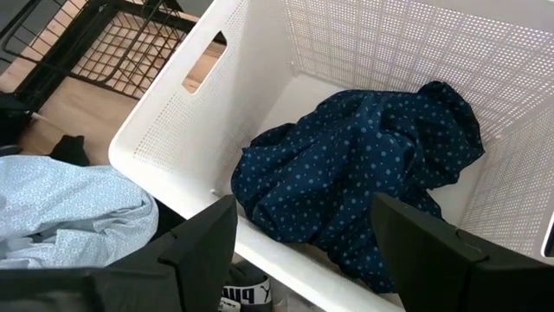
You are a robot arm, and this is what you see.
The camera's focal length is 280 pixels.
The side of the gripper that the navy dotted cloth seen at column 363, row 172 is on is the right.
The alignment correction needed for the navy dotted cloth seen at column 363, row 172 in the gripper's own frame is 0.07 m right and 0.06 m down.
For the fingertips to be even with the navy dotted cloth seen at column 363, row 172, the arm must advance 0.17 m.
